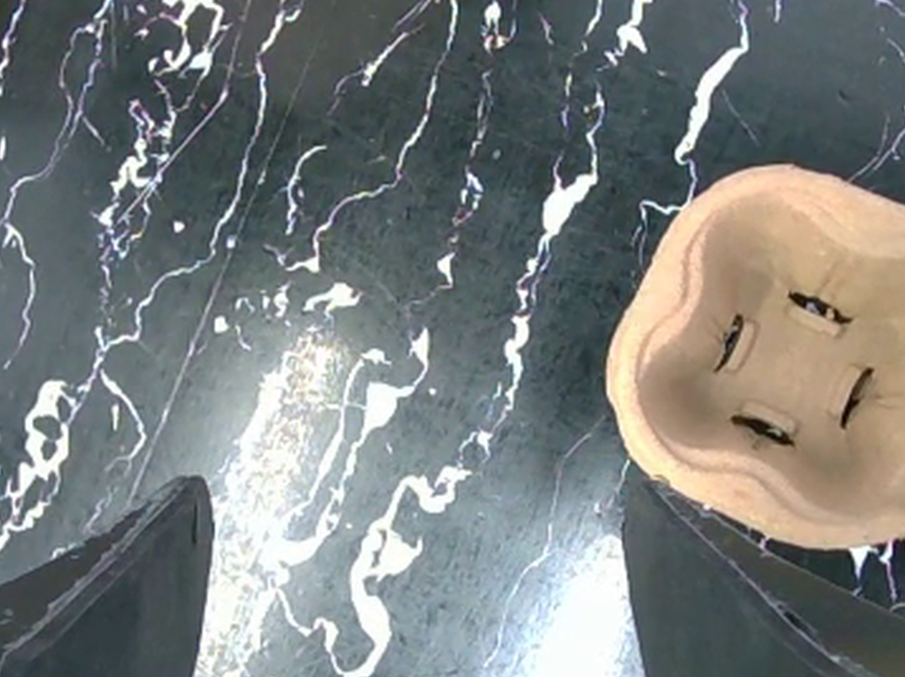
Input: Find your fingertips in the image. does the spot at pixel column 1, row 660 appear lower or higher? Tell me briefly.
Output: The spot at pixel column 1, row 660 is lower in the image.
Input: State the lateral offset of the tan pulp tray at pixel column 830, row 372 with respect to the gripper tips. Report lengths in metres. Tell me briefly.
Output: 0.138 metres right to line up with the tan pulp tray at pixel column 830, row 372.
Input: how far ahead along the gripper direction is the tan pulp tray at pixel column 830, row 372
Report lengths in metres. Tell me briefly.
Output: 0.131 metres more.
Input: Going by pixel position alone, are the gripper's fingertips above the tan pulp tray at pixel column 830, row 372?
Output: No.
